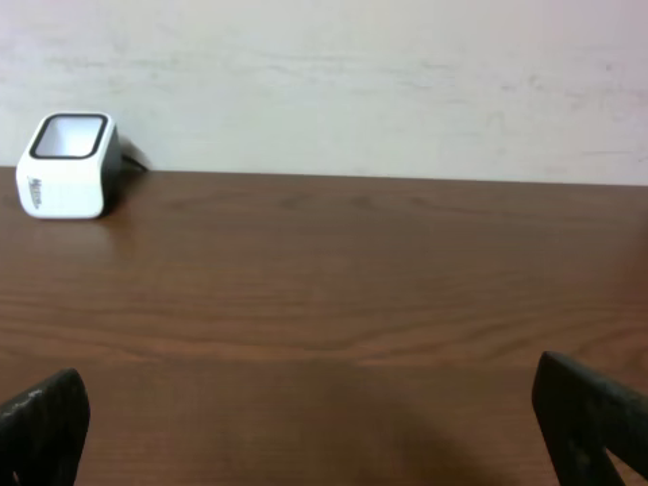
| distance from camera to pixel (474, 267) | 44.5cm. |
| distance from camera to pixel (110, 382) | 29.0cm. |
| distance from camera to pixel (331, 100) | 55.6cm. |
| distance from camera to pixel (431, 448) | 26.9cm. |
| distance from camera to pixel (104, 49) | 50.4cm. |
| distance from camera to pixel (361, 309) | 37.7cm. |
